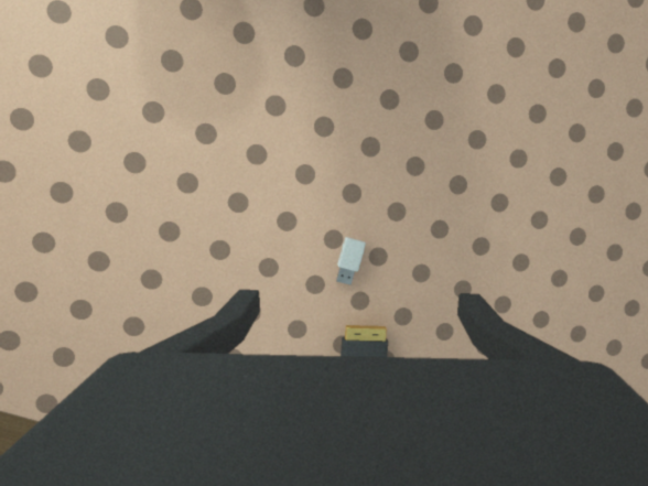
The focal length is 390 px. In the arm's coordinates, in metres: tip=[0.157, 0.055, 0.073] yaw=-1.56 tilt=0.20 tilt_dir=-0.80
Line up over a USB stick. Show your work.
USB stick: pixel (349, 259)
Spot straight below the gripper: (334, 252)
Gap right in the image ≈ 0.011 m
Gap up in the image ≈ -0.004 m
Image right, in the arm's axes = (cos(yaw), sin(yaw)) = (cos(-1.56), sin(-1.56)) = (0.011, -1.000)
Image up, in the arm's axes = (-sin(yaw), cos(yaw)) = (1.000, 0.011)
Move = gap right × image right + gap up × image up = 0.011 × (0.011, -1.000) + (-0.004) × (1.000, 0.011) = (-0.004, -0.011) m
Goal = tip + move = (0.157, 0.055) + (-0.004, -0.011) = (0.153, 0.044) m
Distance to move = √((-0.004)² + (-0.011)²) = 0.012 m
Already lined up (within 0.02 m)? 0.012 < 0.02, so yes
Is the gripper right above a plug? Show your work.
Plug: pixel (365, 341)
Spot straight below the gripper: (334, 252)
Gap right in the image ≈ 0.024 m
Gap up in the image ≈ -0.069 m
Image right, in the arm's axes = (cos(yaw), sin(yaw)) = (cos(-1.56), sin(-1.56)) = (0.011, -1.000)
Image up, in the arm's axes = (-sin(yaw), cos(yaw)) = (1.000, 0.011)
Move = gap right × image right + gap up × image up = 0.024 × (0.011, -1.000) + (-0.069) × (1.000, 0.011) = (-0.069, -0.025) m
Goal = tip + move = (0.157, 0.055) + (-0.069, -0.025) = (0.088, 0.030) m
Distance to move = √((-0.069)² + (-0.025)²) = 0.073 m
Lined up (within 0.02 m)? 0.073 ≥ 0.02, so no
